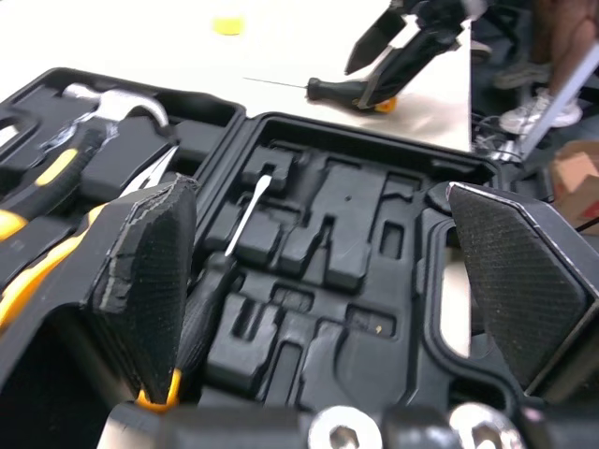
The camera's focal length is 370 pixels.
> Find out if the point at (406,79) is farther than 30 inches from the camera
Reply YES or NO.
NO
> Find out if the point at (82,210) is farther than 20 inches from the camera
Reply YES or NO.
NO
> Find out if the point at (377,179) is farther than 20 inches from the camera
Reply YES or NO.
NO
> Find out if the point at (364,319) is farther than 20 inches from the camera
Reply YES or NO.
NO
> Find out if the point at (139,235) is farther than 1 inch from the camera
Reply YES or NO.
YES
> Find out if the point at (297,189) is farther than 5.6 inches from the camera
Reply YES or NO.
YES
